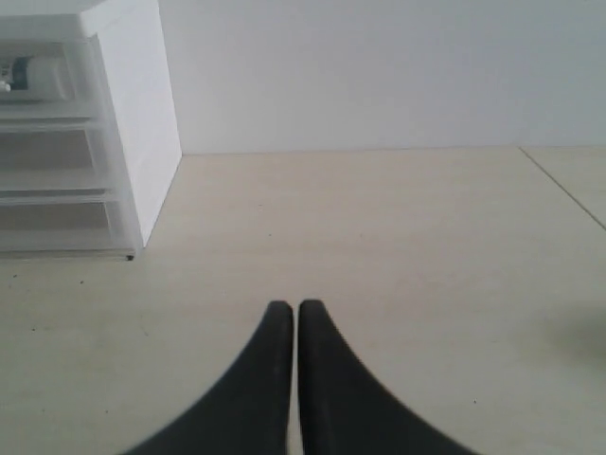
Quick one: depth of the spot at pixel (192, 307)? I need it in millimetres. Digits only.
423
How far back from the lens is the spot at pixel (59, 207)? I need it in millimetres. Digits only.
465
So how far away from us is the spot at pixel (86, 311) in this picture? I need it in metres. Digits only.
0.421
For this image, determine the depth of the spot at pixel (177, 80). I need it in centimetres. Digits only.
63.8
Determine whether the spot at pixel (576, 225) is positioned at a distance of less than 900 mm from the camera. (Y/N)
Y
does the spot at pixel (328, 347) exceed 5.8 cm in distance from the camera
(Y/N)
Y
